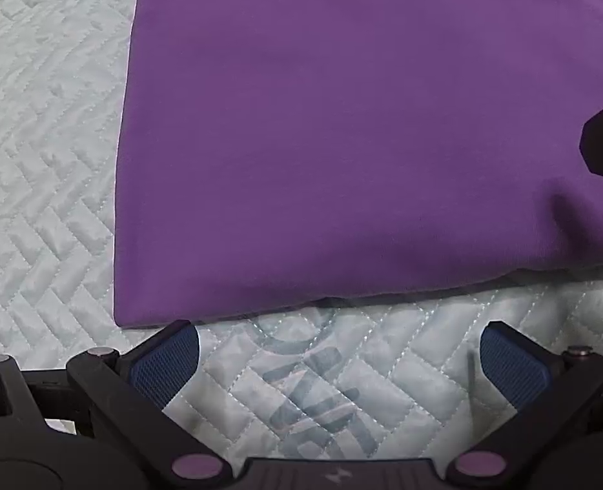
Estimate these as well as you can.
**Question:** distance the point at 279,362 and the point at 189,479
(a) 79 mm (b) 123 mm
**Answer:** (b) 123 mm

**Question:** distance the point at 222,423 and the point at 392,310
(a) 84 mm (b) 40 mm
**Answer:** (a) 84 mm

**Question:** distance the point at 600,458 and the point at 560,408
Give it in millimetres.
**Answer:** 16 mm.

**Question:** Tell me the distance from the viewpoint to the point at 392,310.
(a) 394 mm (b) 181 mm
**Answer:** (b) 181 mm

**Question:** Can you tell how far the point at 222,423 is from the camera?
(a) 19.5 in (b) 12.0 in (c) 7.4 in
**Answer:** (c) 7.4 in

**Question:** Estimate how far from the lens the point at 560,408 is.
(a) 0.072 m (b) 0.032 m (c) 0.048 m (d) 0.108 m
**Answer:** (a) 0.072 m

